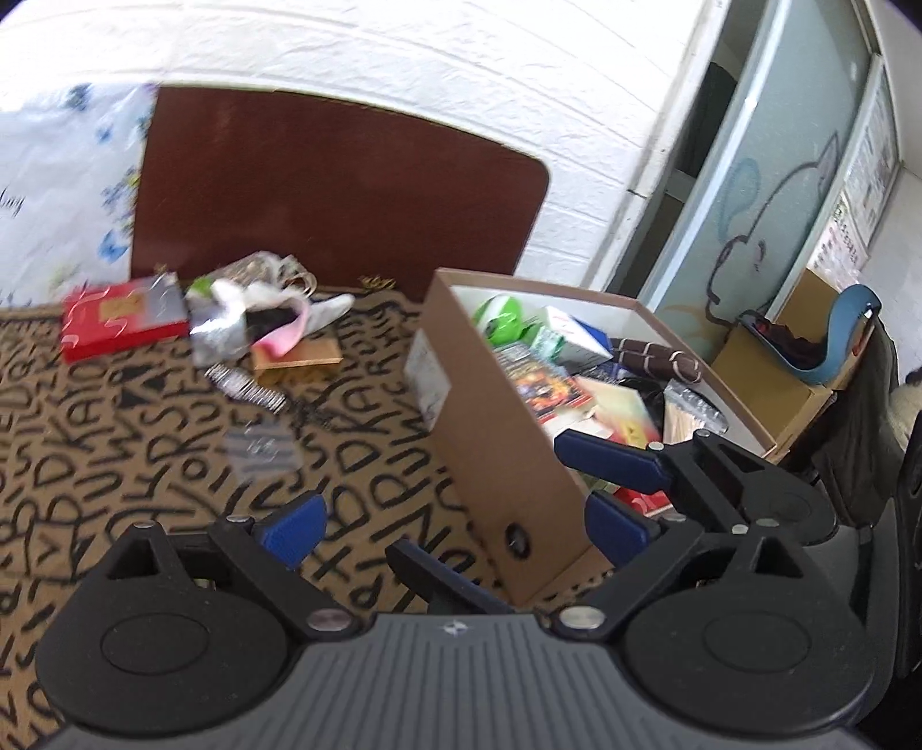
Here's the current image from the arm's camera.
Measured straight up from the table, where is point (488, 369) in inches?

Approx. 4.1 inches.

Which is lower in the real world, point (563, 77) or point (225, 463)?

Point (225, 463).

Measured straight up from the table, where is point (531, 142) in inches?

Approx. 9.1 inches.

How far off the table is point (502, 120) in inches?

Approx. 9.8 inches.

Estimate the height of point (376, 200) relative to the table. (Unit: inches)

Approx. 4.7 inches.

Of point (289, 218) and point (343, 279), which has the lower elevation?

Point (343, 279).

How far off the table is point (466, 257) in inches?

Approx. 2.4 inches.

